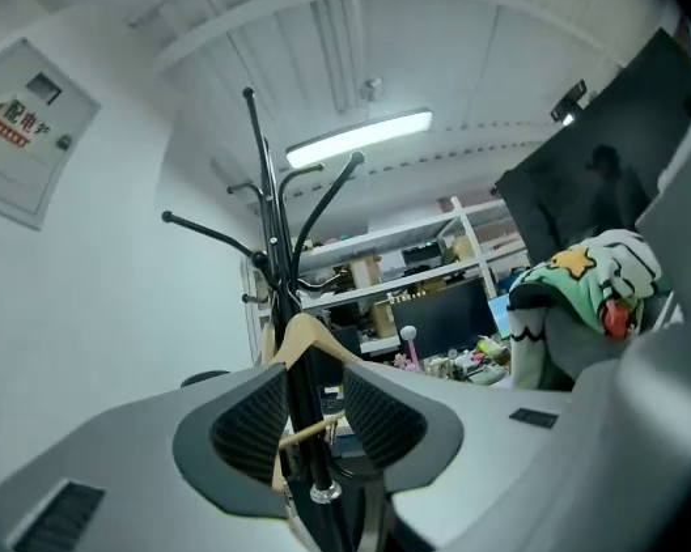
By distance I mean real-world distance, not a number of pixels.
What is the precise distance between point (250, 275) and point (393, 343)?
4.414 ft

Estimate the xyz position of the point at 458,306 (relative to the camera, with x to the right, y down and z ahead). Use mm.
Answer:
(716, 198, 1188)

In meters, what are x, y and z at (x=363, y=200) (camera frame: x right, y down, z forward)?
(0.232, -0.927, 2.347)

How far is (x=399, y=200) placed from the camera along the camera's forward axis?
8.069 feet

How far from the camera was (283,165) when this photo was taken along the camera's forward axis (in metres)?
1.860

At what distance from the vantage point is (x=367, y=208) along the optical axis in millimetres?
2439

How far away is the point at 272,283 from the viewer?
29.5 centimetres

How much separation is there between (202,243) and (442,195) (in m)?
2.943

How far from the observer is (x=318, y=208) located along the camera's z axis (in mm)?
310

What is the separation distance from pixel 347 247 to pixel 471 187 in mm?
2280

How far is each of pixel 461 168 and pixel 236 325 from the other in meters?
3.216

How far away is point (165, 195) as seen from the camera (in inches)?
31.80

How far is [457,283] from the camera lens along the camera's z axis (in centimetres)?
167.0

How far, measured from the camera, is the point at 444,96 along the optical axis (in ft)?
4.685

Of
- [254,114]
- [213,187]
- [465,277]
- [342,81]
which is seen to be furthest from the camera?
[465,277]

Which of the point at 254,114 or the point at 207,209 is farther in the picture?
the point at 207,209

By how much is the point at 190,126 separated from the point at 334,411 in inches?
90.27

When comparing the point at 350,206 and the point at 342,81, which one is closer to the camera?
the point at 342,81

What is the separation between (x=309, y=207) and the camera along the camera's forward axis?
237.6 centimetres

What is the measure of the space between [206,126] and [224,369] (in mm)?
1870

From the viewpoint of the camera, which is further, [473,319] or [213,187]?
[213,187]

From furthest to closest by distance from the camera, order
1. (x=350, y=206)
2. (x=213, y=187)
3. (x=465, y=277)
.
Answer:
(x=350, y=206) > (x=465, y=277) > (x=213, y=187)

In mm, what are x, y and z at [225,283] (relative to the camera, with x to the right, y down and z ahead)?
(-903, 65, 1330)
